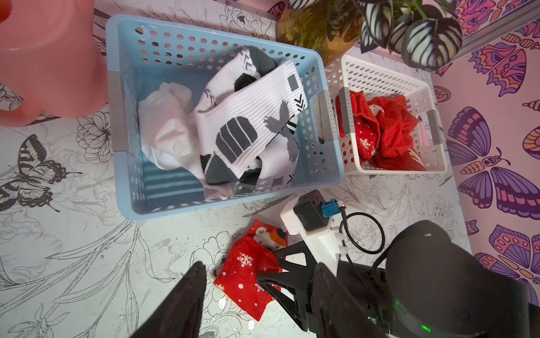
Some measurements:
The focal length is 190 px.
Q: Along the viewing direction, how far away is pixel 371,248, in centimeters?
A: Approx. 40.9 cm.
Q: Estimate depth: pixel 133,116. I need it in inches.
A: Approx. 9.3 in.
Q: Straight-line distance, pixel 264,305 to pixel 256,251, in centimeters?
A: Approx. 6.8 cm.
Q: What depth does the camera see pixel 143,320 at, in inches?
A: Approx. 9.3 in.
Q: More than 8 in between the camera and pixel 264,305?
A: Yes.
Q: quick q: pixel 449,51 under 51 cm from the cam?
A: Yes.
